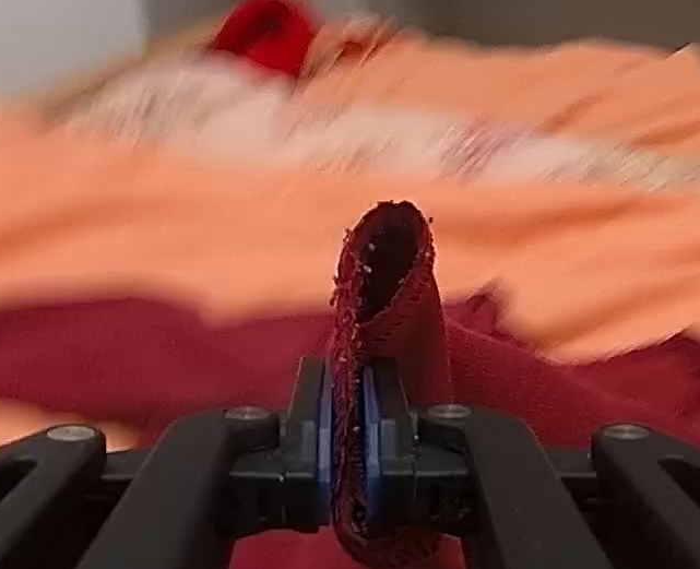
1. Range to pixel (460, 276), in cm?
53.3
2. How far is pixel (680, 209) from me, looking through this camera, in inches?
22.1
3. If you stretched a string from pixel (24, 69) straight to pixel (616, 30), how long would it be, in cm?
160.2
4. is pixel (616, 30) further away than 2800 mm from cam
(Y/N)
N
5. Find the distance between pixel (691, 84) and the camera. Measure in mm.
1021
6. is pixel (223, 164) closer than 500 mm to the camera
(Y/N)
N
